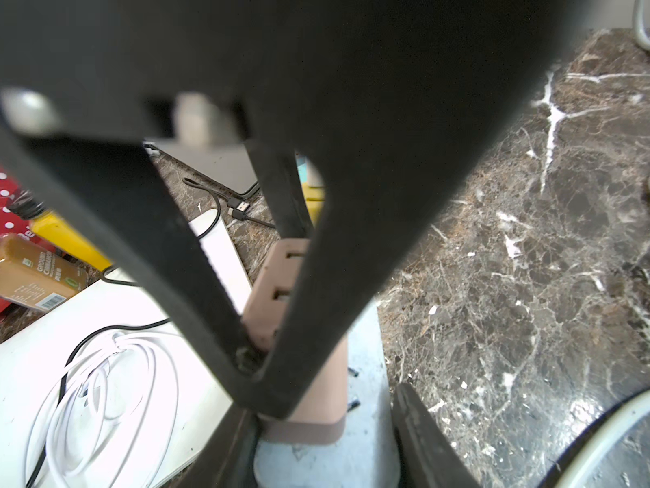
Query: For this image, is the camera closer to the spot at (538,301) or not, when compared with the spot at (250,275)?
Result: Yes
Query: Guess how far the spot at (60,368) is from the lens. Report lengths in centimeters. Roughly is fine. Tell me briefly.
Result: Somewhere near 25 cm.
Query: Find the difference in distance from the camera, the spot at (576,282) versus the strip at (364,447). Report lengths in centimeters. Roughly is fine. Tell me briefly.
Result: The gap is 12 cm.
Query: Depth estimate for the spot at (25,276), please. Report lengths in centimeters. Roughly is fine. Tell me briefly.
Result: Maybe 27 cm.
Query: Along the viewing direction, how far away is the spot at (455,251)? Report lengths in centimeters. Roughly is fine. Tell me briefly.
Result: It's roughly 23 cm from the lens.
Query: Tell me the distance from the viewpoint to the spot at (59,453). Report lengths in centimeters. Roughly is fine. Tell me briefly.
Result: Approximately 21 cm.
